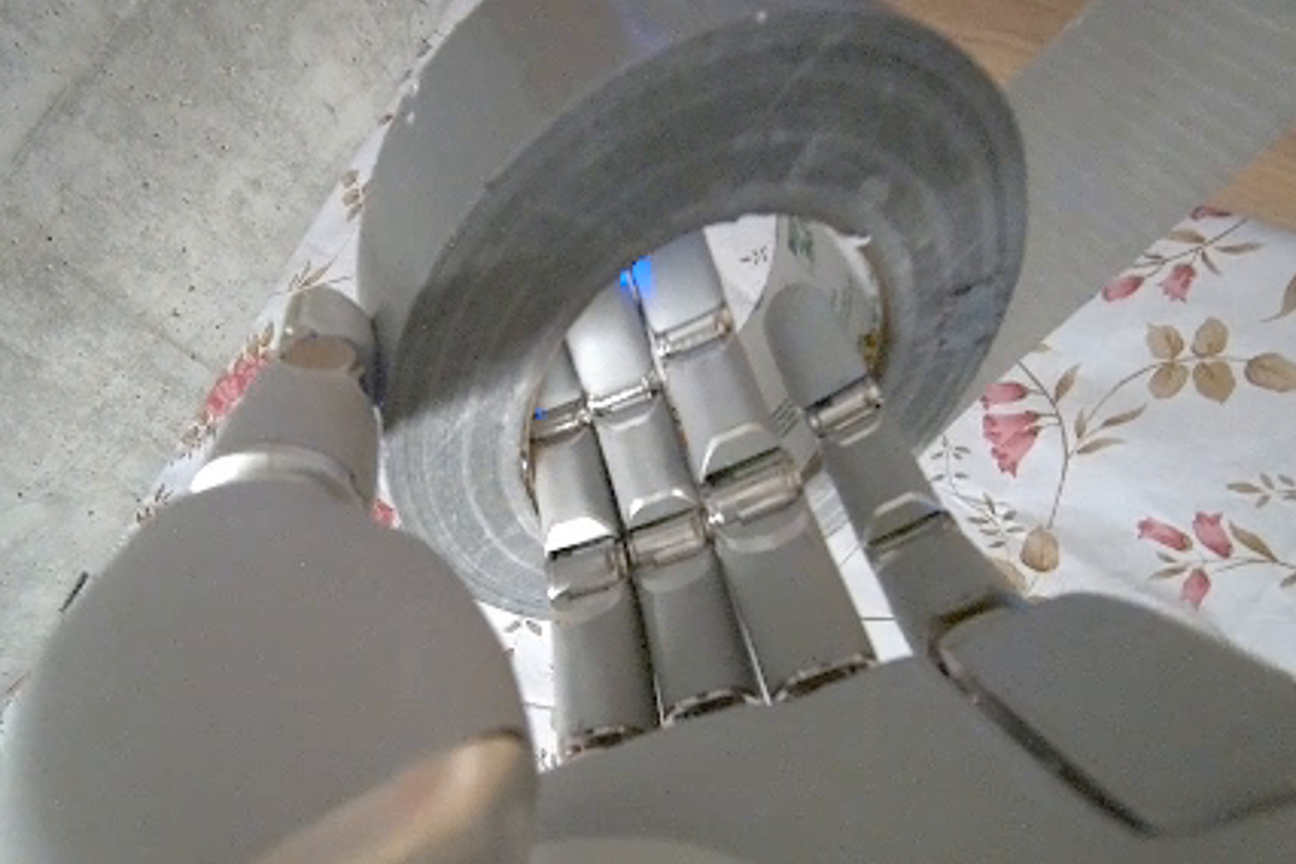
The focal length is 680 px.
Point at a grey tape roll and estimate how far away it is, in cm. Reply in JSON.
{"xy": [643, 104], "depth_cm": 8.5}
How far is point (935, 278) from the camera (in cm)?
11.5
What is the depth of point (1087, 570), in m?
0.370
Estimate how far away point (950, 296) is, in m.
0.119
